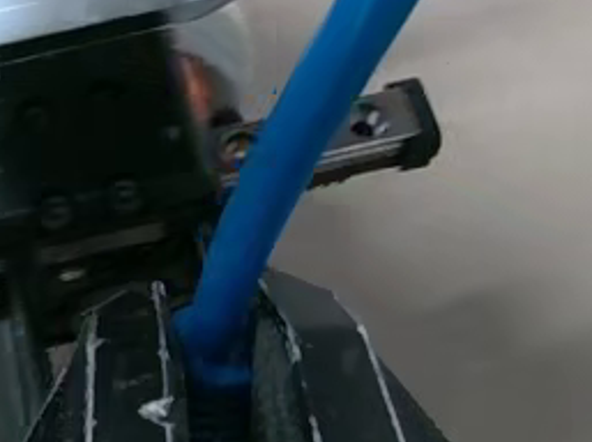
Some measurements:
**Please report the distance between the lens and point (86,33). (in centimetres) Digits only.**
11.5

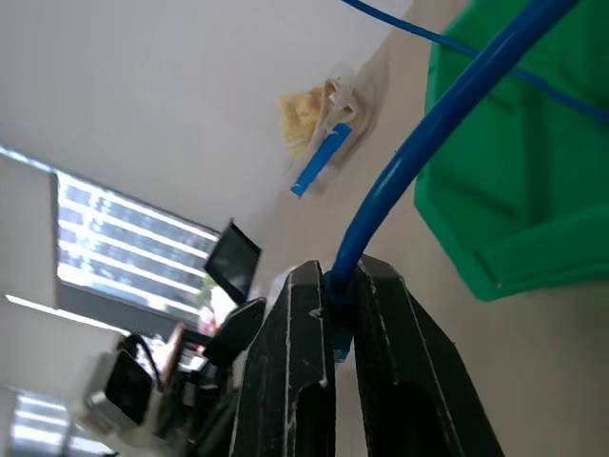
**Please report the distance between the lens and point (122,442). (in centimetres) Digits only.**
22.7

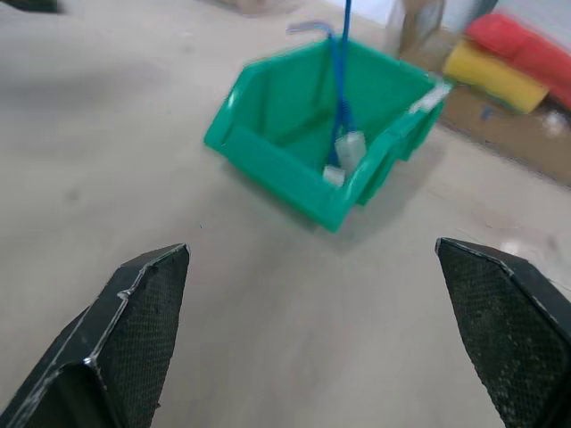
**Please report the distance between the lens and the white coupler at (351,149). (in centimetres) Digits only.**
27.7

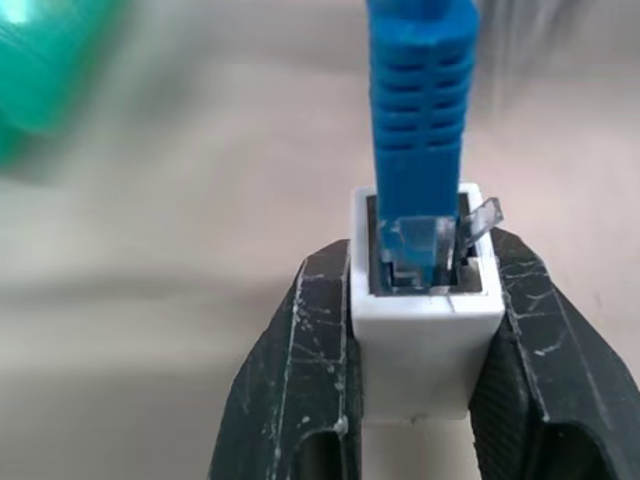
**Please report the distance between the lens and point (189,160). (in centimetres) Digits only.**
13.6

